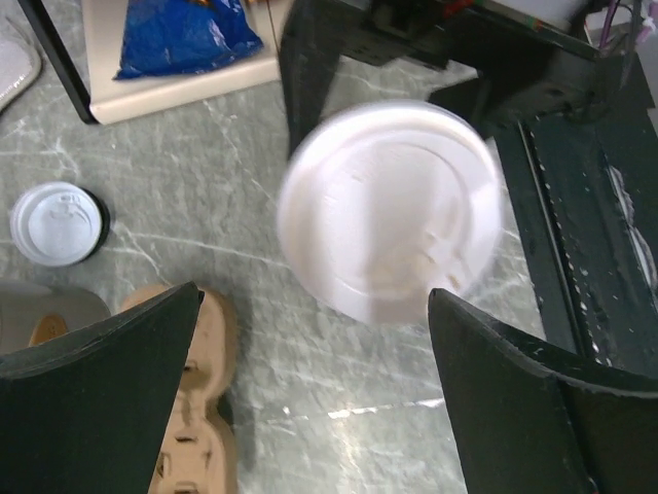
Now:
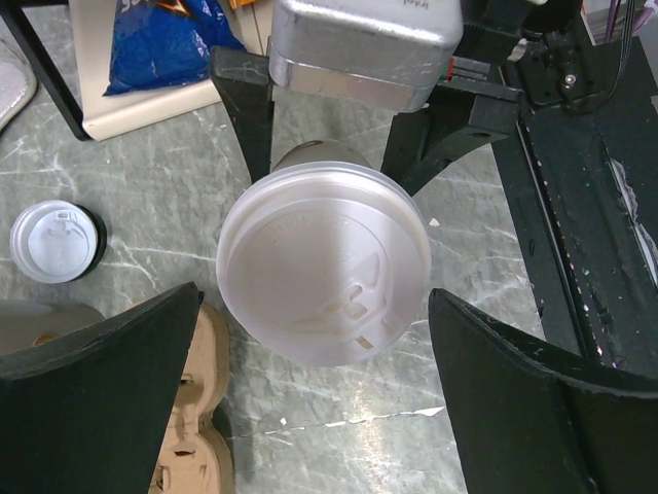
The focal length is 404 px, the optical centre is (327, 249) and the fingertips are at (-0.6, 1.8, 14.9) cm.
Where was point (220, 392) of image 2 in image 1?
[227, 378]
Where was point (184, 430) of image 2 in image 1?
[190, 416]
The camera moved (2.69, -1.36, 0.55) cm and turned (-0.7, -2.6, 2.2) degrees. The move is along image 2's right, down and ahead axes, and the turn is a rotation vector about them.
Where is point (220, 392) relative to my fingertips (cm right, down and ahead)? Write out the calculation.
Match in image 1: (227, 378)
Lens distortion: small
Corrected for the turn = (227, 378) rotated by (0.7, 2.6, -2.2) degrees = (251, 375)
Parallax in x = 251 - 220 = 31 px
Pixels from centre = 251 - 327 = -76 px
Depth = (focal length * move right - pixels from centre * move ahead) / parallax = (404 * 2.69 - (-76) * 0.55) / 31 = (1086.76 - (-41.8)) / 31 = 1128.56 / 31 = 36.4 cm
Right of the camera = (x - centre x) * depth / focal length = (220 - 327) * 36.4 / 404 = -9.6 cm
Down from the camera = (y - centre y) * depth / focal length = (392 - 249) * 36.4 / 404 = 12.9 cm
Offset = (right, down, depth) - fingertips = (-9.6, 12.9, 36.4) - (-0.6, 1.8, 14.9) = (-9.0, 11.1, 21.5) cm
Between the fingers? no
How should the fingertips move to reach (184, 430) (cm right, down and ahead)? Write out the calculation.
Match in image 1: (190, 416)
Lens distortion: small
Corrected for the turn = (190, 416) rotated by (0.7, 2.6, -2.2) degrees = (217, 413)
Parallax in x = 217 - 184 = 33 px
Pixels from centre = 217 - 327 = -110 px
Depth = (focal length * move right - pixels from centre * move ahead) / parallax = (404 * 2.69 - (-110) * 0.55) / 33 = (1086.76 - (-60.5)) / 33 = 1147.26 / 33 = 34.8 cm
Right of the camera: about -12.5 cm
Down from the camera: about 15.8 cm
Offset = (right, down, depth) - fingertips = (-12.5, 15.8, 34.8) - (-0.6, 1.8, 14.9) = (-11.9, 14.0, 19.9) cm
Between the fingers? no
